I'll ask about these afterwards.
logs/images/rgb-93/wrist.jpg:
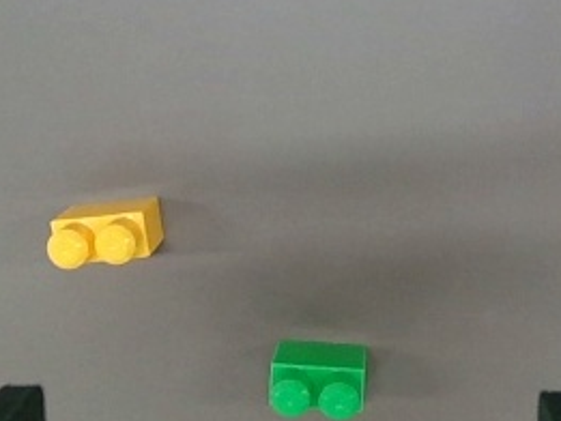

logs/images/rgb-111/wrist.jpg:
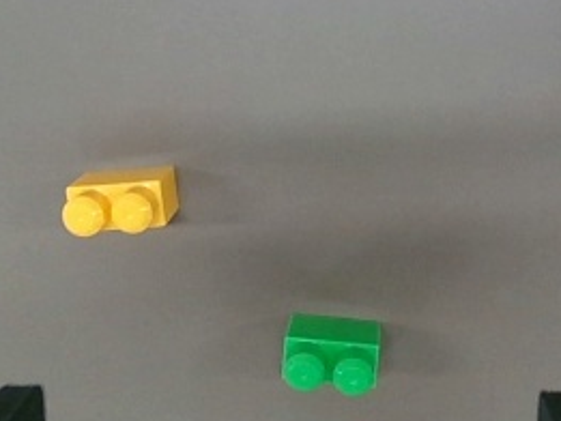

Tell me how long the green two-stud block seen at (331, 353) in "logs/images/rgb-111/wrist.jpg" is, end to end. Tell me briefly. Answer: The length of the green two-stud block seen at (331, 353) in "logs/images/rgb-111/wrist.jpg" is about 6.3cm.
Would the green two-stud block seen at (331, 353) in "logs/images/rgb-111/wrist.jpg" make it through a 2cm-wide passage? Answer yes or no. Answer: No.
